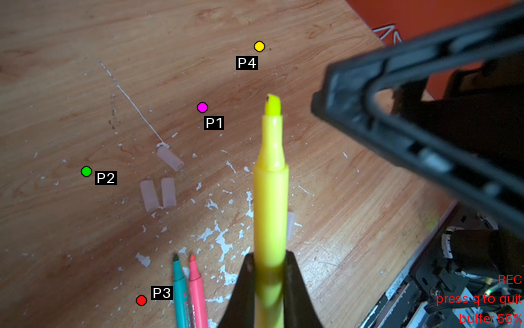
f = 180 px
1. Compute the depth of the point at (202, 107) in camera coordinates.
It's 0.306 m away.
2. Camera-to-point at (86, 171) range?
Approximately 0.242 m.
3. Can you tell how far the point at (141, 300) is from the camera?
About 0.212 m.
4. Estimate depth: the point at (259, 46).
Estimated at 0.374 m.
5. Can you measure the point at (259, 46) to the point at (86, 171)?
Approximately 0.346 m.
